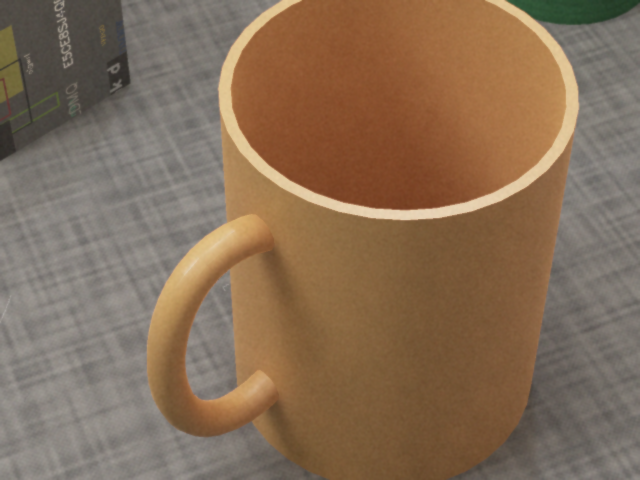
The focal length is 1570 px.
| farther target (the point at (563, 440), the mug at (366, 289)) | The point at (563, 440) |
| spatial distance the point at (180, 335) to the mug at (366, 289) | 47 millimeters |
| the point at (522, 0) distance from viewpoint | 583 millimeters |
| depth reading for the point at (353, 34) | 433 millimeters |
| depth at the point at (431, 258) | 374 millimeters |
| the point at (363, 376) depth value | 409 millimeters |
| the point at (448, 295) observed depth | 386 millimeters |
